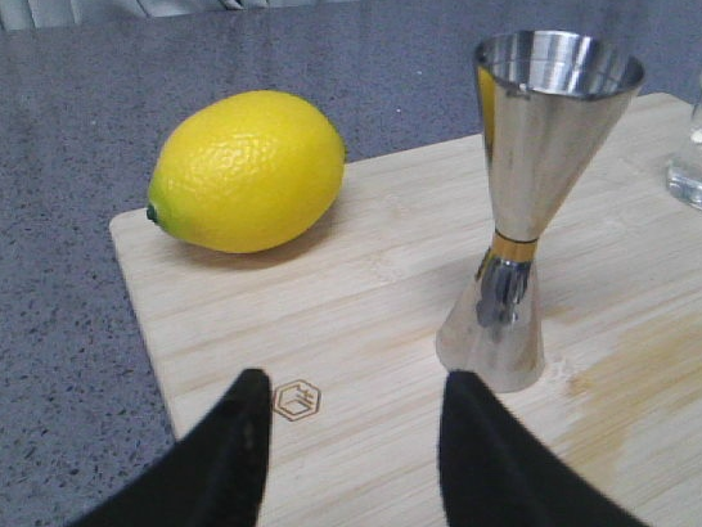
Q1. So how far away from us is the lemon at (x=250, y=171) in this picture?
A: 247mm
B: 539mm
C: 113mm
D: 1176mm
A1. A: 247mm

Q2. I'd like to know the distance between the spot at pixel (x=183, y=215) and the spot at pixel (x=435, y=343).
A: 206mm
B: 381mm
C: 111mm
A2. C: 111mm

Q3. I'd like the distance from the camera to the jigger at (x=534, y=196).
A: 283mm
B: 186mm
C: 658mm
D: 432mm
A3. B: 186mm

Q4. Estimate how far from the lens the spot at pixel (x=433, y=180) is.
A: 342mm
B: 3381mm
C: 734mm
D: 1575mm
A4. A: 342mm

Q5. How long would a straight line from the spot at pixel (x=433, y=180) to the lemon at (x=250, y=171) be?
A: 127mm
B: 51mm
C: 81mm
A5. A: 127mm

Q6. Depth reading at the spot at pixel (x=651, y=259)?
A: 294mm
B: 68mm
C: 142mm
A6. A: 294mm

